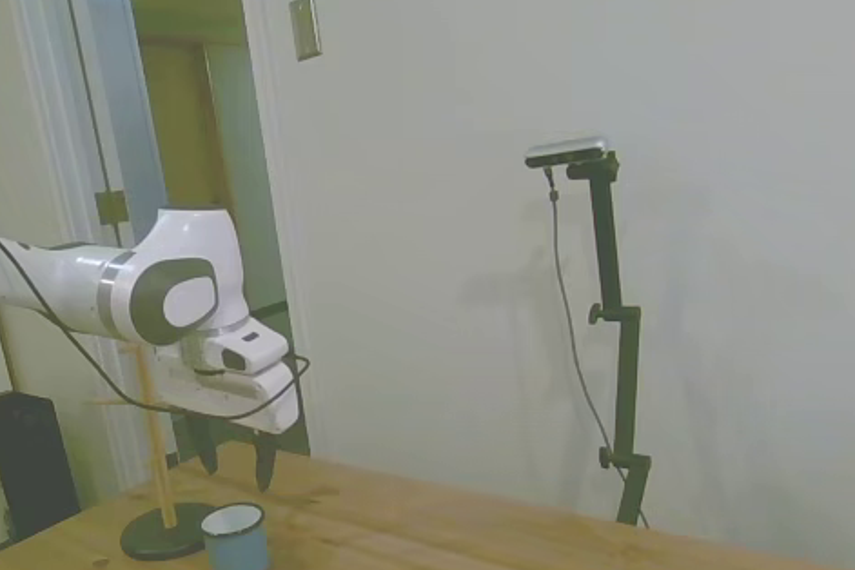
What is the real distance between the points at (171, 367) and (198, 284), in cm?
19.2
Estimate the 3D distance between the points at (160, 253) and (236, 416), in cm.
22.4
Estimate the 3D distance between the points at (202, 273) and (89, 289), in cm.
11.2
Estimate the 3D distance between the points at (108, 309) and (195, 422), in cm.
24.4
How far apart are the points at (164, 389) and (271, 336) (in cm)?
18.3
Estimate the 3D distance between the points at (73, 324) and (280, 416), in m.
0.24
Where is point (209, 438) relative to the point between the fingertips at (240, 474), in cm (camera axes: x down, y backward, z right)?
-4.6, 0.1, -3.9
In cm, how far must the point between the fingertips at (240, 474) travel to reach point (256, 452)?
6.9
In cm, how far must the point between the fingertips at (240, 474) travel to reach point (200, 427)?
7.9
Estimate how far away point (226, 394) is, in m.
0.84
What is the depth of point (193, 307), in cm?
71.8
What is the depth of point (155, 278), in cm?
68.6
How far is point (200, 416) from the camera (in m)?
0.89
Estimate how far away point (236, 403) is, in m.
0.83
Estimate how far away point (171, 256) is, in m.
0.71
